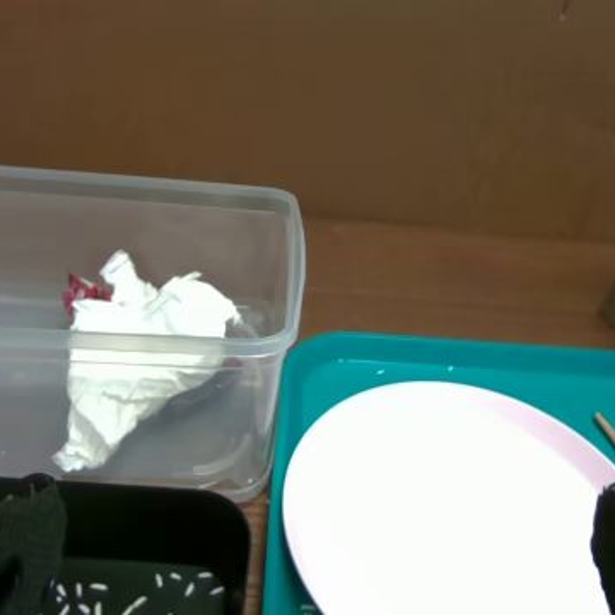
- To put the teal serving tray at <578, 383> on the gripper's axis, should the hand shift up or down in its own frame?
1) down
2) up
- 1)
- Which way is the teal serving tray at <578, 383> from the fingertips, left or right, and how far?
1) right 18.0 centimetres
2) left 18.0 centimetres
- 1)
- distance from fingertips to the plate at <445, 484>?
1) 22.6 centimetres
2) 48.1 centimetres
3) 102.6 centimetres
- 1)
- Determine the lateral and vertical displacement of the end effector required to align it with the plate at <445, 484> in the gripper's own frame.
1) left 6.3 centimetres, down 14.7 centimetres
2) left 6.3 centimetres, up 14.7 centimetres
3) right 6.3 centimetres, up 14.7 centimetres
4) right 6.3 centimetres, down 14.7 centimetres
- 4)
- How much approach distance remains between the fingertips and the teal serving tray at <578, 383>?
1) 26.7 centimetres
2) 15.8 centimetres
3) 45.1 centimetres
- 1)
